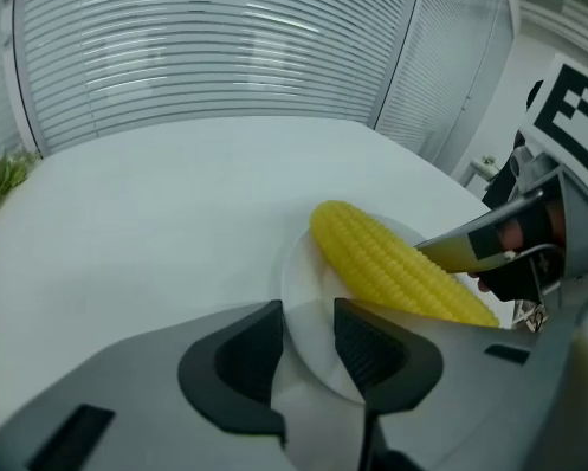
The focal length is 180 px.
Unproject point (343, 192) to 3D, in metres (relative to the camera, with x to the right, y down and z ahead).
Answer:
(0.064, -0.056, 0.220)

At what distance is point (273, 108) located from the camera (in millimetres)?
418

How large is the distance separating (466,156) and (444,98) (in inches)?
28.57

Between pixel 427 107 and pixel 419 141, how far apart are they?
24.0 cm

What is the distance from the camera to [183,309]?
10.5 cm

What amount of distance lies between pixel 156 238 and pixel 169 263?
0.105 feet

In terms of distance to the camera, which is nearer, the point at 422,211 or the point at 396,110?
the point at 422,211

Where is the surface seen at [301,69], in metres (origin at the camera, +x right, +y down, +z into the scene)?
(0.010, -0.440, 0.359)

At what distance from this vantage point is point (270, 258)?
141 millimetres

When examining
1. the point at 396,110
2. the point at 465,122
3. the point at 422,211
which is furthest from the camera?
the point at 465,122

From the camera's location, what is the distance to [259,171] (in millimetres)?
228

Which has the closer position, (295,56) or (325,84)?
(295,56)

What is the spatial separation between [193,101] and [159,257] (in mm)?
392

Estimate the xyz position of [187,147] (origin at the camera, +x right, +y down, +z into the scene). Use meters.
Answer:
(-0.178, -0.140, 0.252)

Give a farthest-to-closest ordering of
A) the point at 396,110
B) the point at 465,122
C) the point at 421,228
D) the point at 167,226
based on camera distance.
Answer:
1. the point at 465,122
2. the point at 396,110
3. the point at 421,228
4. the point at 167,226

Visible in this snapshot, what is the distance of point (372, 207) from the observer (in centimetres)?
20.7

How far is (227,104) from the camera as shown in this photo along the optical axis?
0.359 meters

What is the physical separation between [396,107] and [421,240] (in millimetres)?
792

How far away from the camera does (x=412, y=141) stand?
839 millimetres

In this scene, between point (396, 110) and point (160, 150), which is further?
point (396, 110)

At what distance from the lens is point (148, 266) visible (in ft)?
0.390

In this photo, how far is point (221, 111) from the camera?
1.197ft

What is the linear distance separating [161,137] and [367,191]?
37.9 cm
